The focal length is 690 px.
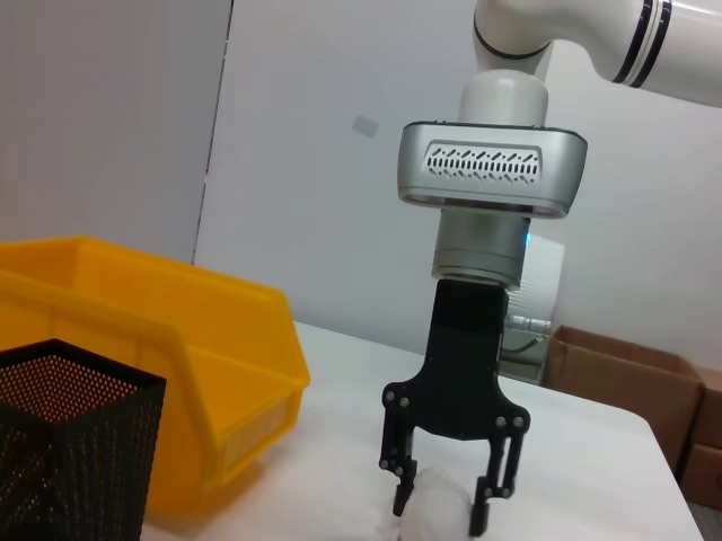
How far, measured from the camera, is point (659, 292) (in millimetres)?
2603

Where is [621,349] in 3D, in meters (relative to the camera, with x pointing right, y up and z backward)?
(1.005, -0.287, -2.602)

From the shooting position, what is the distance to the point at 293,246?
2.967 ft

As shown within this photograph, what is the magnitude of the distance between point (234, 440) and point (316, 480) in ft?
0.342

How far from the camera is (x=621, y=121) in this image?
2506 mm

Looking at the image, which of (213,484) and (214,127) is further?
(214,127)

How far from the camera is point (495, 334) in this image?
0.404m

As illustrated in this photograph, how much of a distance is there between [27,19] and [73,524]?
1.402 ft

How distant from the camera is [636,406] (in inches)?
94.04

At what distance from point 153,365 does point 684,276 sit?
2.567 m

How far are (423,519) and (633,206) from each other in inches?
94.62

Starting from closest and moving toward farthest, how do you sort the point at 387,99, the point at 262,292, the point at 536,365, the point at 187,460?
the point at 187,460 → the point at 262,292 → the point at 387,99 → the point at 536,365

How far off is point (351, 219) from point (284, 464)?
438mm

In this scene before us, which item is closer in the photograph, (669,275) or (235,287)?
(235,287)

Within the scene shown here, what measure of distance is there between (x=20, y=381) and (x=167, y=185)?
0.508 m

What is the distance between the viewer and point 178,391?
1.266ft

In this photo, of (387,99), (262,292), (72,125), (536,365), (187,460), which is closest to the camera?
(187,460)

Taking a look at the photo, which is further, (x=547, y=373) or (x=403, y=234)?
(x=547, y=373)

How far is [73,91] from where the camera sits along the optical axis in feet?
2.055

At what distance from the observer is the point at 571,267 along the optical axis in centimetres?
267.3

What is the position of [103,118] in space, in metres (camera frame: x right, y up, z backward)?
(-0.244, 0.151, -0.675)

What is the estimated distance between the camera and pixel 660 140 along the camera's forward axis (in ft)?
8.170

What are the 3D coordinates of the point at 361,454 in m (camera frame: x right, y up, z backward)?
(0.006, -0.144, -0.546)
